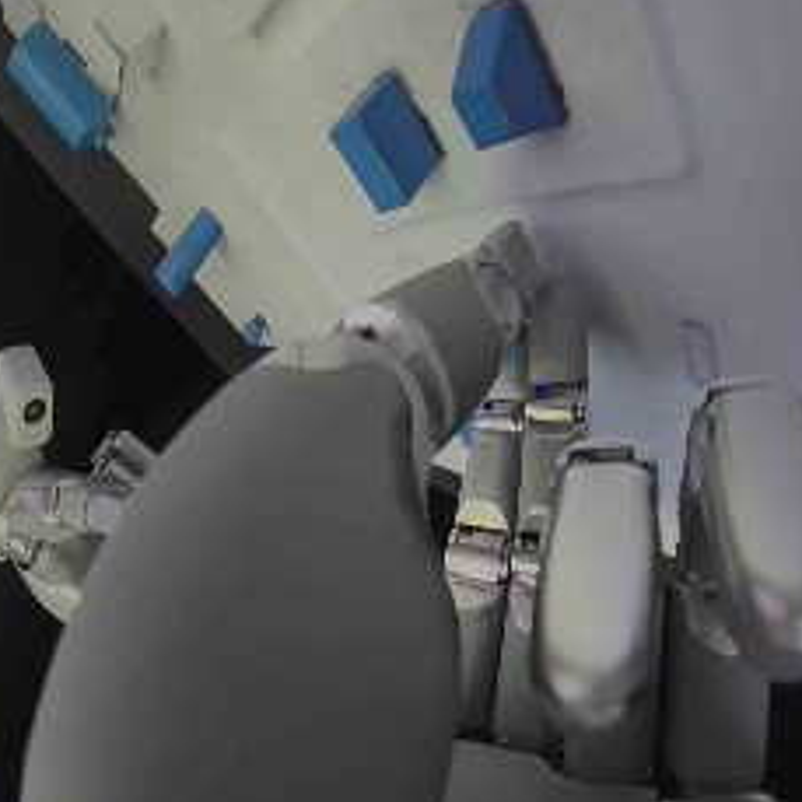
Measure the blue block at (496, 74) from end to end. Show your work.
Real size ≈ 2.0 cm
Edge pixels: (475, 20), (521, 134)
Apparent size = sqrt((521 - 475)^2 + (134 - 20)^2) = 123 px
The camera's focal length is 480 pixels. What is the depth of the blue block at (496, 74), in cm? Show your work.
Distance = focal length * real size / apparent size = 480 * 2.0 / 123 = 7.8 cm
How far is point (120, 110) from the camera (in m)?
0.212
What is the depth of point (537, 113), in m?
0.079
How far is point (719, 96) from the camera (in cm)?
6.6
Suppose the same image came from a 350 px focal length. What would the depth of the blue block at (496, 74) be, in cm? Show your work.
Distance = focal length * real size / apparent size = 350 * 2.0 / 123 = 5.7 cm
